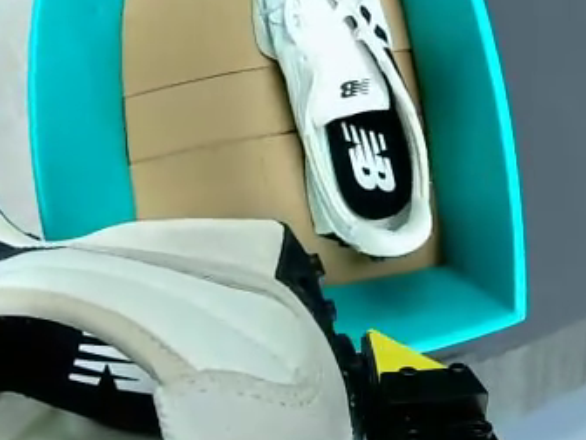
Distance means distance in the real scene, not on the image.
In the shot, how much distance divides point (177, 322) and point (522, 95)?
1.276 feet

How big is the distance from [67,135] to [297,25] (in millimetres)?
178

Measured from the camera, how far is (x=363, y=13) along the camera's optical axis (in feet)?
0.78

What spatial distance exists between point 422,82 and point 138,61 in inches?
10.69

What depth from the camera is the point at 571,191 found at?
0.33 metres

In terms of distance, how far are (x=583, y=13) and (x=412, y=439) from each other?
1.652 ft

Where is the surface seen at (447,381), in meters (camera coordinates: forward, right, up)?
(0.081, 0.038, -0.042)

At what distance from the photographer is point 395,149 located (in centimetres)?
27.4

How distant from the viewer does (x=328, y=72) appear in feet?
0.71

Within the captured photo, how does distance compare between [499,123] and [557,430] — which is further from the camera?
[557,430]

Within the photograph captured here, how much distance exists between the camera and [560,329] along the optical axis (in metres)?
0.35

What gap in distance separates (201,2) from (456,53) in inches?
9.51

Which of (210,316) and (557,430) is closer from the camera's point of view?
(210,316)

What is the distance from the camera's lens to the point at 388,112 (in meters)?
0.27

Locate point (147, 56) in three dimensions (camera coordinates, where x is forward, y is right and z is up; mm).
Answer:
(313, -145, 153)

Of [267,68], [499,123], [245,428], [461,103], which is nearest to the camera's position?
[245,428]

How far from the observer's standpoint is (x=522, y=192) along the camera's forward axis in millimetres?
330

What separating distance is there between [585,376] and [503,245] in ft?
1.25

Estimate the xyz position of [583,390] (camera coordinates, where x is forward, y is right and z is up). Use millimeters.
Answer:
(373, 413, -265)

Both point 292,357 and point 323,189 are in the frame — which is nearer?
point 292,357

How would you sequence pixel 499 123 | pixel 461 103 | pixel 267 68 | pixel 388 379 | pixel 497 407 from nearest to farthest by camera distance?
1. pixel 388 379
2. pixel 499 123
3. pixel 461 103
4. pixel 267 68
5. pixel 497 407

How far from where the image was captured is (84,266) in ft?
0.25

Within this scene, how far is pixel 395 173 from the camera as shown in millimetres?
275
